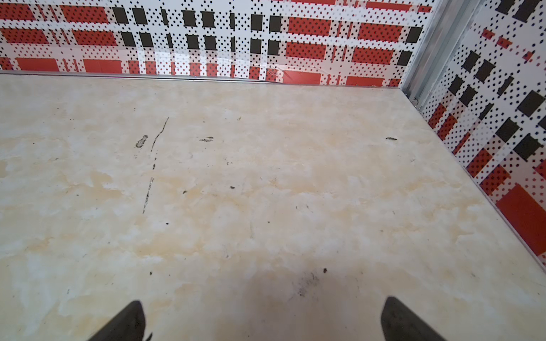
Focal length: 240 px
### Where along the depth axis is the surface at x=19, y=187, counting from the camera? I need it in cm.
21.8 centimeters

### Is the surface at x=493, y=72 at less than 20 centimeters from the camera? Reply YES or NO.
NO

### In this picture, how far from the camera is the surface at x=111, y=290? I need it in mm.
165 millimeters

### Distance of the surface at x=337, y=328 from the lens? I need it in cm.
16.4 centimeters

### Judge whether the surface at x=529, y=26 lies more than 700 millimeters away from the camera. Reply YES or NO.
NO

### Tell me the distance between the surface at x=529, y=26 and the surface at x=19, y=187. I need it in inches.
22.2 inches

